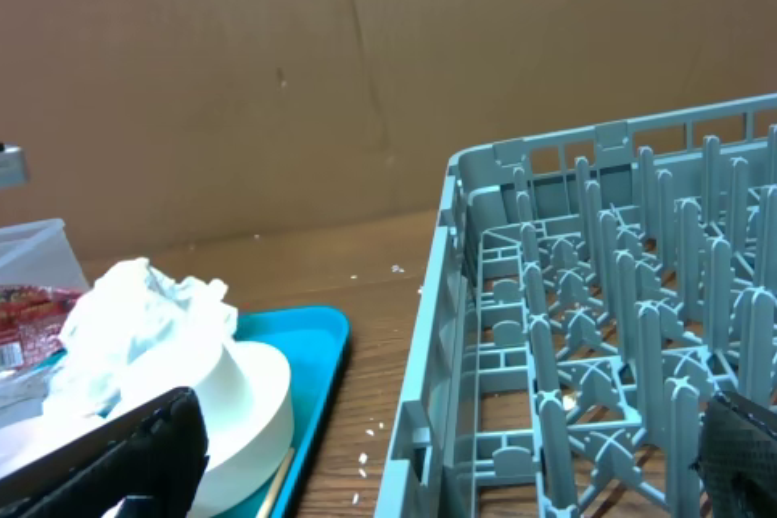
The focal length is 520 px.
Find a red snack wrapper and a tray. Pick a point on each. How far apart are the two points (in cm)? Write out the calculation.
Red snack wrapper: pixel (2, 338), depth ~ 36.7 cm
Tray: pixel (306, 332), depth ~ 45.6 cm
Gap in the image plane ~ 19.3 cm
Depth gap = 45.6 - 36.7 = 8.9 cm
Distance = sqrt(gap in the image plane**2 + depth gap**2) = sqrt(19.3**2 + 8.9**2) = 21.3 cm
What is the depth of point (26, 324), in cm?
37.0
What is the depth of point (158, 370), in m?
0.296
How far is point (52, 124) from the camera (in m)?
0.658
